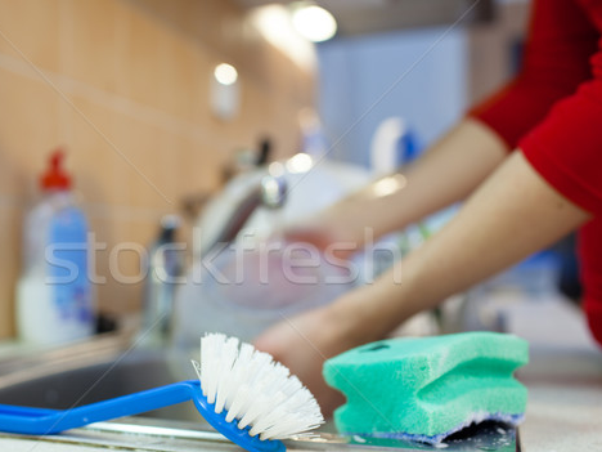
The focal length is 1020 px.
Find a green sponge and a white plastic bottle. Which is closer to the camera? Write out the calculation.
Green sponge: at (427, 384), depth: about 61.7 cm
White plastic bottle: at (55, 267), depth: about 108.7 cm
Depths: 61.7 < 108.7
Closer: green sponge
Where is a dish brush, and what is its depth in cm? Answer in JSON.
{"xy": [216, 395], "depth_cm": 59.8}
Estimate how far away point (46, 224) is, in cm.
107.9
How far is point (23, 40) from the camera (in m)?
1.094
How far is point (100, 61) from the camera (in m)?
1.273
